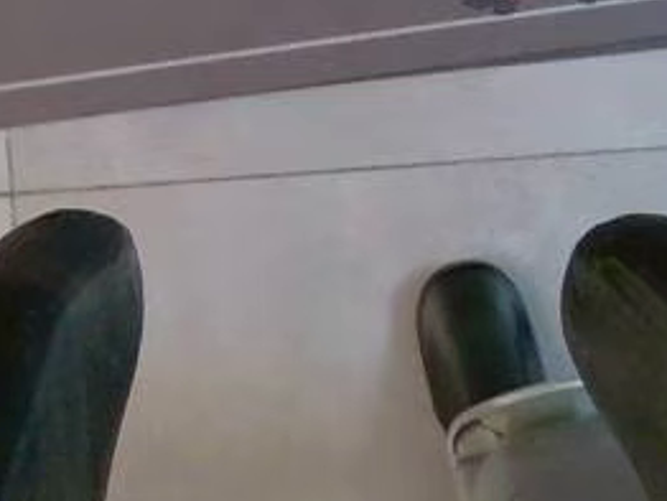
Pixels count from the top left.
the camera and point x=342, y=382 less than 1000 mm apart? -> yes
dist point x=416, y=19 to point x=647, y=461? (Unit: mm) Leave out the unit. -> 548
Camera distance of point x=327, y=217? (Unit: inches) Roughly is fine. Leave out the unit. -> 25
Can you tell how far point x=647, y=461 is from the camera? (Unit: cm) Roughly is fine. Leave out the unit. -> 9
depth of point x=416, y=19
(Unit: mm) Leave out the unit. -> 617
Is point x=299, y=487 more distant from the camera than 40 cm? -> yes
